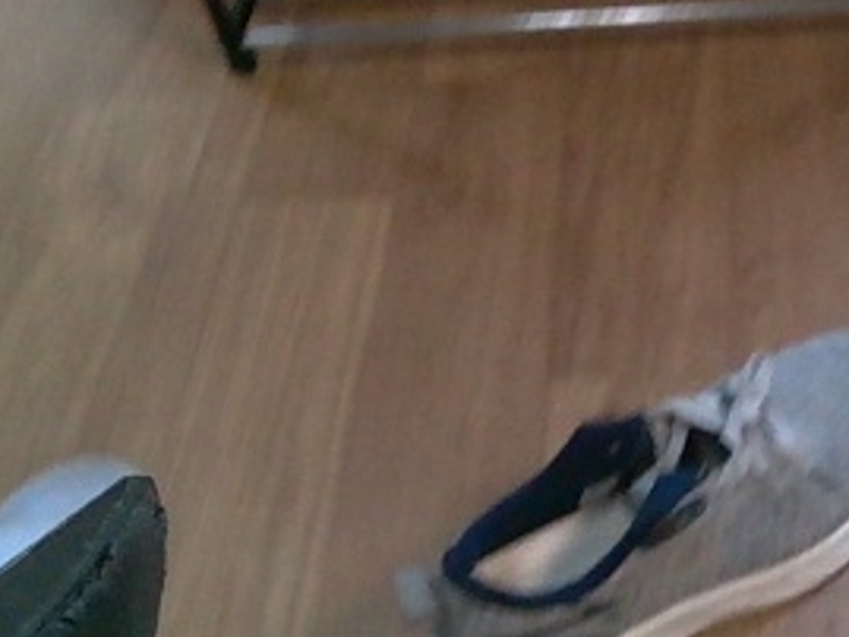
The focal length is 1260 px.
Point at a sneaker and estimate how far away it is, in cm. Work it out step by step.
Location: (705, 509)
Opposite edges: (601, 424), (721, 620)
Size in pixels = √((721 - 601)² + (620 - 424)²) = 230 px
Actual size ≈ 10.2 cm
Distance from the camera = focal length · actual size / size in pixels = 1260 · 10.2 / 230 = 55.9 cm
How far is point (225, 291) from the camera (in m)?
0.754
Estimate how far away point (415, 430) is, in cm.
67.1
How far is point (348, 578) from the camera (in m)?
0.614
